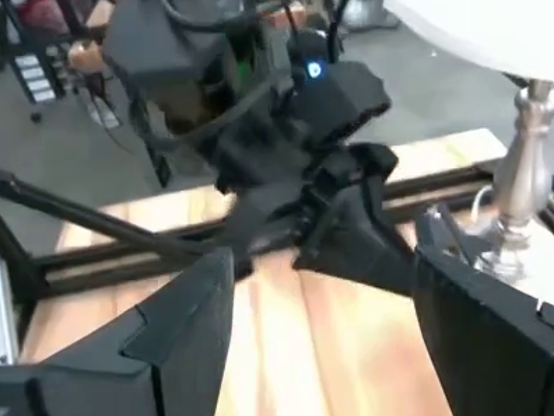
In three-dimensional space, how far apart are the spot at [374, 257] and the spot at [81, 153]?
A. 1.344 meters B. 0.700 meters C. 2.581 meters

C

Find the depth of the spot at [353, 224].
A. 0.247 meters B. 0.135 meters

A

Next, the distance between the spot at [4, 125] and the spot at [112, 230].
A. 5.030 meters B. 2.865 meters

B

the depth at the spot at [4, 125]?
A. 2.954 meters B. 4.247 meters

A

Depth estimate for the spot at [81, 153], please.
A. 1.780 meters B. 2.548 meters

B

quick q: the spot at [354, 406] farther from cam than the spot at [409, 217]?
A. No B. Yes

A

How far does the spot at [112, 230] lie from the point of view of this shot?
A. 0.602 meters B. 0.425 meters

A

In this picture, how far from the camera is the spot at [374, 257]?
A. 0.255 meters B. 0.140 meters

A

